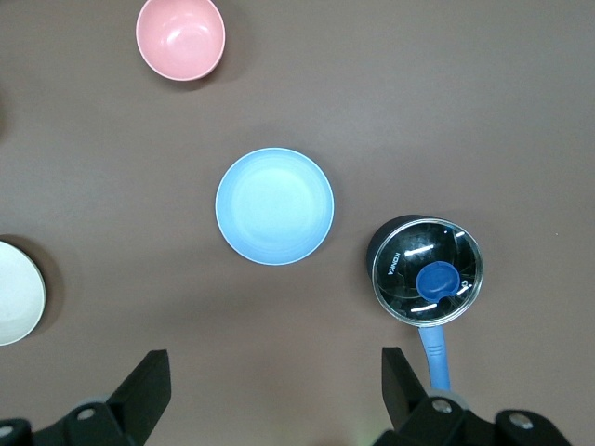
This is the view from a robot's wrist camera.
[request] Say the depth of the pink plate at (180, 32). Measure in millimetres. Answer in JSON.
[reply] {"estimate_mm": 583}
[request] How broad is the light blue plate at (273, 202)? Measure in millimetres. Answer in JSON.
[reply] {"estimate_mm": 198}
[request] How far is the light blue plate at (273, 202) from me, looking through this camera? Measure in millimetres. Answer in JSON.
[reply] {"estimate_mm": 627}
